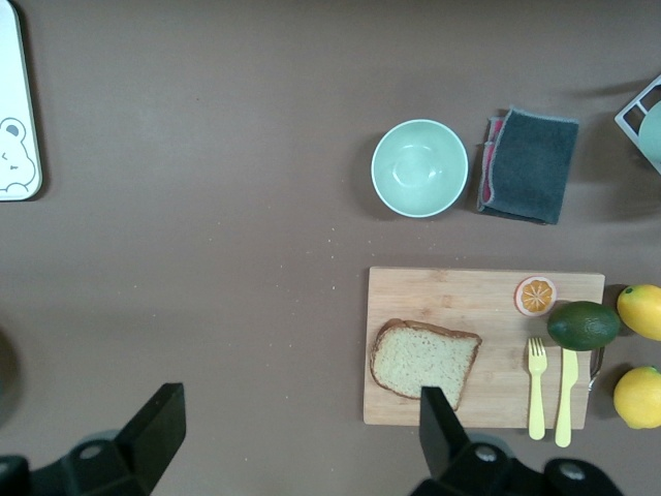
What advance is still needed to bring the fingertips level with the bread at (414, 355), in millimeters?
approx. 377 mm

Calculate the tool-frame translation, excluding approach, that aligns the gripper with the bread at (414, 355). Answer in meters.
0.128 m right and 0.133 m down

